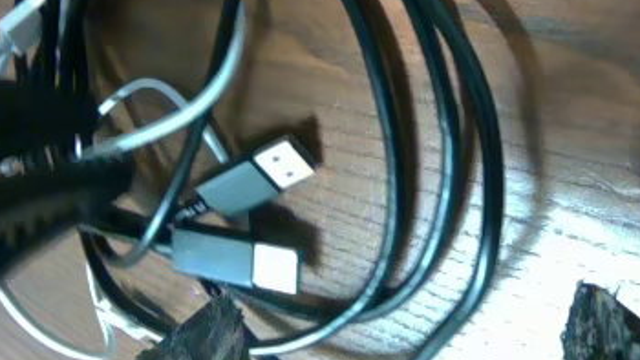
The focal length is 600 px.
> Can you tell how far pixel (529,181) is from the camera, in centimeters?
Approximately 12.6 cm
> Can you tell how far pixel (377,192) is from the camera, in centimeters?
Approximately 15.3 cm
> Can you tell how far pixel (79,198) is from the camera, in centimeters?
Approximately 16.7 cm
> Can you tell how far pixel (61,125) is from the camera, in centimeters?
Approximately 18.4 cm
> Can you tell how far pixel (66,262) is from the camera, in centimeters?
Approximately 25.9 cm
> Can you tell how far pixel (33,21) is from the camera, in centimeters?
Approximately 20.8 cm
